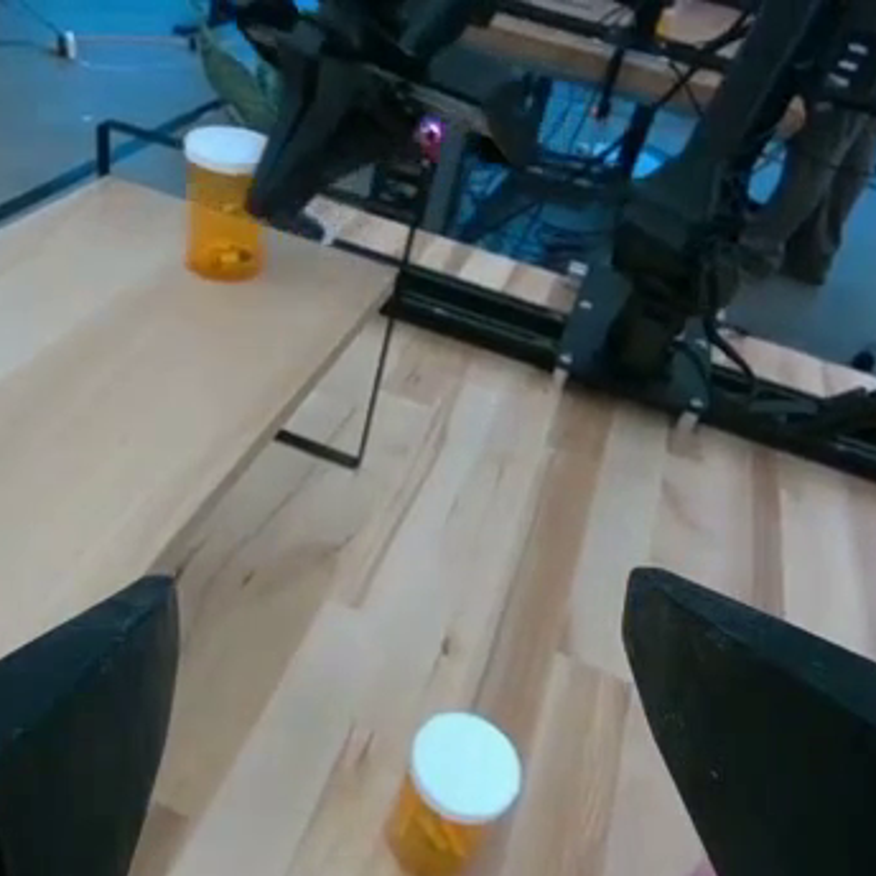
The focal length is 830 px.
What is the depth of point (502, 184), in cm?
285.2
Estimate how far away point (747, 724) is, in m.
0.08
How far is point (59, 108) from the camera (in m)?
3.20
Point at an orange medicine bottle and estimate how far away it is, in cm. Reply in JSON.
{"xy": [462, 785], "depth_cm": 32.2}
